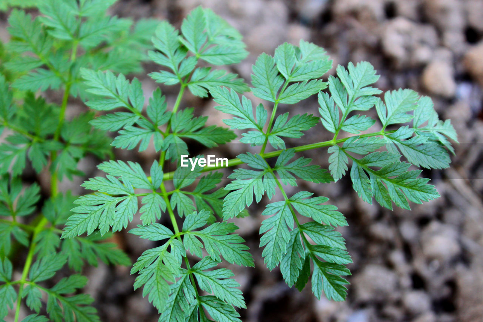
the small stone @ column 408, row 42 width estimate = 0.9 in
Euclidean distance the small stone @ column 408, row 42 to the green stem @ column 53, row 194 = 7.0 in
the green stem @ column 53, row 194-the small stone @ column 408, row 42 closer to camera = The green stem
